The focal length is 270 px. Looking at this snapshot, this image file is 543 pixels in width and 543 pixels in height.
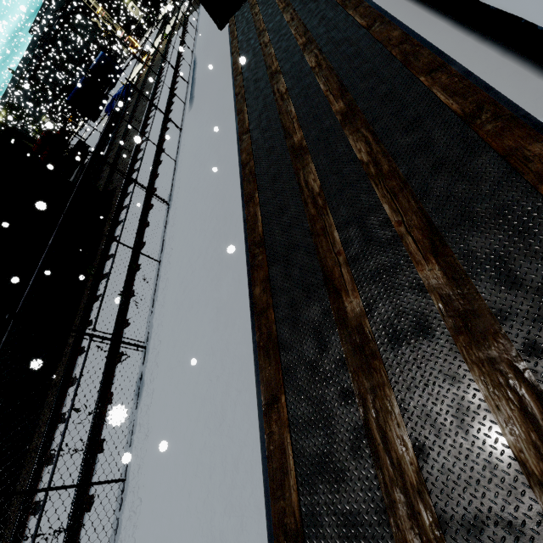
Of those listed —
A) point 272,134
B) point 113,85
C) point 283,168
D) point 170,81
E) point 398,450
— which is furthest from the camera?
point 113,85

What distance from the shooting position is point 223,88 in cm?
1013

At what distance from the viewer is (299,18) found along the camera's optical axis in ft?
13.9

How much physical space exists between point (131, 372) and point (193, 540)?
2704 mm

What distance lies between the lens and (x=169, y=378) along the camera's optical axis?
14.9 feet

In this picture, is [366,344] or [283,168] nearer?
[366,344]

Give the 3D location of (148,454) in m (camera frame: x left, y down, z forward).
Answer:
(1.85, 2.75, 4.09)

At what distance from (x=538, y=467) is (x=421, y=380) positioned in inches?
18.1

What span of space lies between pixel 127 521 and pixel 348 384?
4.32m

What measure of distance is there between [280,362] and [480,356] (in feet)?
3.65

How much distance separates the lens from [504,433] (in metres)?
1.09

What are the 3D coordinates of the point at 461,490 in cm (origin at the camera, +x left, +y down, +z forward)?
(-77, 89, 111)

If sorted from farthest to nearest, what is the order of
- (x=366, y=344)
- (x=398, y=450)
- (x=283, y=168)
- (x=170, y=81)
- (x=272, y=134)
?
(x=170, y=81) > (x=272, y=134) > (x=283, y=168) > (x=366, y=344) > (x=398, y=450)

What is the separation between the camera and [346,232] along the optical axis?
1.99m

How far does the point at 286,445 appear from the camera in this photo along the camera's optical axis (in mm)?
1598

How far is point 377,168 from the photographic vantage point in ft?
6.73

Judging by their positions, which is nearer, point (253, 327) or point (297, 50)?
point (253, 327)

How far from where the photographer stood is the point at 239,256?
532cm

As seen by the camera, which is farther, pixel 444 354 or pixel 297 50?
pixel 297 50

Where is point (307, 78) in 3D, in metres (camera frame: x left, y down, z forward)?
(-0.44, -2.35, 3.31)

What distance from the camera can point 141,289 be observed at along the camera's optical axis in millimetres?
6316

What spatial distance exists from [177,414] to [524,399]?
13.8 feet

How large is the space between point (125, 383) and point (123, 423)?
2.35ft
